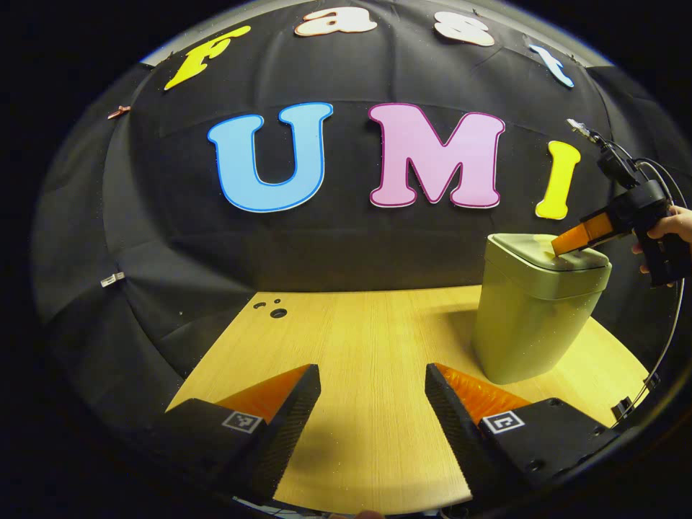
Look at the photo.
### Give the depth of the green garbage bin at x=530, y=324 relative to the camera. Roughly is fine.
Around 24 centimeters

### What is the Euclidean distance between the green garbage bin at x=530, y=324 and the spot at pixel x=437, y=275? Roughly is fine.
Around 41 centimeters

### Tell me the distance from the viewpoint to the spot at pixel x=553, y=262. Roughly is fine.
Around 21 centimeters

### Is the spot at pixel x=403, y=188 nearer than 100 centimeters to the camera or not? (Y/N)
Y

### As seen in the photo, which lies farther from the camera: the spot at pixel x=359, y=433 or the wooden worktop at x=367, y=339?
The wooden worktop at x=367, y=339

### am i right that the spot at pixel x=249, y=175 is further from camera than the spot at pixel x=437, y=275
(Y/N)
N

